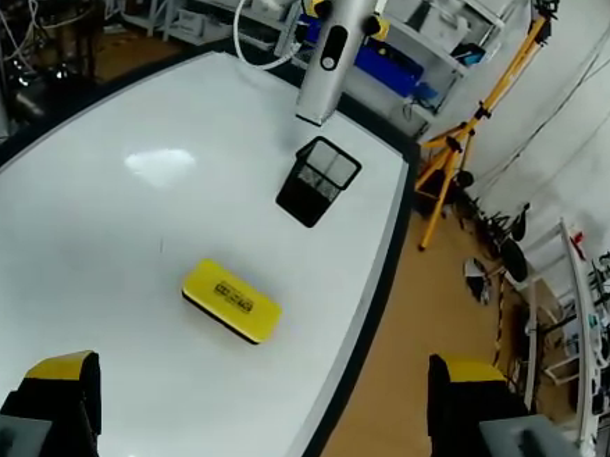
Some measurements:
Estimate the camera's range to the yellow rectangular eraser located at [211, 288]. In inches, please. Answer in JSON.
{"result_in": 12.2}

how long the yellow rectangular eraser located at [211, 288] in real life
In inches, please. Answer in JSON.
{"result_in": 4.3}

